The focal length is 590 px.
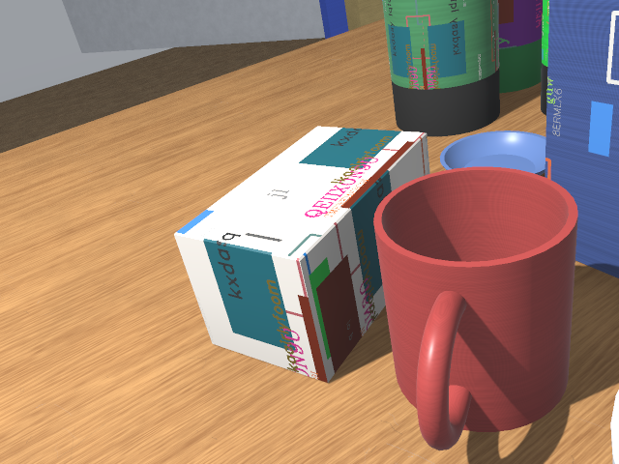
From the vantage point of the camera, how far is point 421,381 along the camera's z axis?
0.179 m

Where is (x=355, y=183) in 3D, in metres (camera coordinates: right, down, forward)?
(0.022, -0.023, 0.278)

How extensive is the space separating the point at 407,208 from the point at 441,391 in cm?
9.1

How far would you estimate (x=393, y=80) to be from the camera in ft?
1.595

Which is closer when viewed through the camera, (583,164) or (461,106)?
(583,164)

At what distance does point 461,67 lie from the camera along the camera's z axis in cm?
44.4

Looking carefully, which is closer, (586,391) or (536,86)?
(586,391)

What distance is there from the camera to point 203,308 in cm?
28.9

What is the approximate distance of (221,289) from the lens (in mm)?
271

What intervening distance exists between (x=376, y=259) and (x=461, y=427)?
0.101 meters

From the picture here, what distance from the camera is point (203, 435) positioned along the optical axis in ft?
0.827

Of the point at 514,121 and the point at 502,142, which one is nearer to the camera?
the point at 502,142

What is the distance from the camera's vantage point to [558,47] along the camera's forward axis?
0.263 m

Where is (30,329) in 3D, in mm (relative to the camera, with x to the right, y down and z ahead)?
(-165, 57, 346)

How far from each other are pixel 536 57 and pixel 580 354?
1.152ft

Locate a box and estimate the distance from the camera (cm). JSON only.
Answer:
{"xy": [301, 248], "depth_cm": 23.6}

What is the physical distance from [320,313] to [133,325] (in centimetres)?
13.2

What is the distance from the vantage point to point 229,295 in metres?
0.270
